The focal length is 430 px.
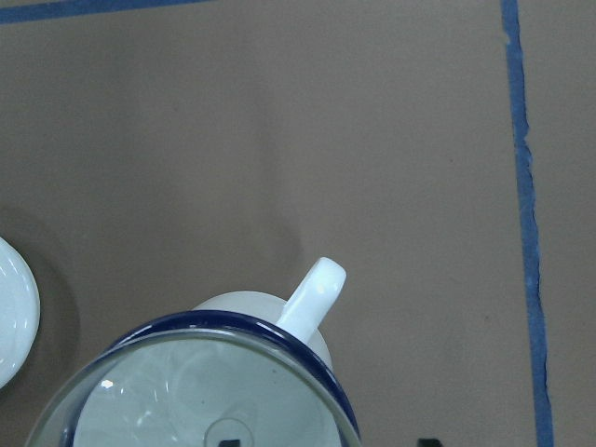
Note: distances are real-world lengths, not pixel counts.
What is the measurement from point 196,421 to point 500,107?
22.5cm

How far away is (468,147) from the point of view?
0.25 meters

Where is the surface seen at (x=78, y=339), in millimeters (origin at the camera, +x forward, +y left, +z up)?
(254, 129, -67)

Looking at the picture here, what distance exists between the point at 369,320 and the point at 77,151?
19.7 centimetres

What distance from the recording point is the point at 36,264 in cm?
25.5

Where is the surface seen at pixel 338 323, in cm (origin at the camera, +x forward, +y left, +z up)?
(24.8, -2.3, -5.6)

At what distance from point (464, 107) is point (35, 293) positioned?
0.27m

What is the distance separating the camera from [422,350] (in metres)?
0.25

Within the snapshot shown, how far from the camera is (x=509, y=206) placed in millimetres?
245

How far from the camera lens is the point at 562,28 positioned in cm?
24.5

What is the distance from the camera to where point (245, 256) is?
25.0cm

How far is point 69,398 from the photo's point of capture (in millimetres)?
168

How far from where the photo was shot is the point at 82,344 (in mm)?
254

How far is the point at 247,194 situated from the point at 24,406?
0.18 m

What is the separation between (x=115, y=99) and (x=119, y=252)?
90 millimetres

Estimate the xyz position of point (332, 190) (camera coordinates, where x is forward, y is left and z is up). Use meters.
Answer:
(0.249, -0.020, 0.020)

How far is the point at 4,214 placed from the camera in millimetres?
257

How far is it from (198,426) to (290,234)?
0.11m
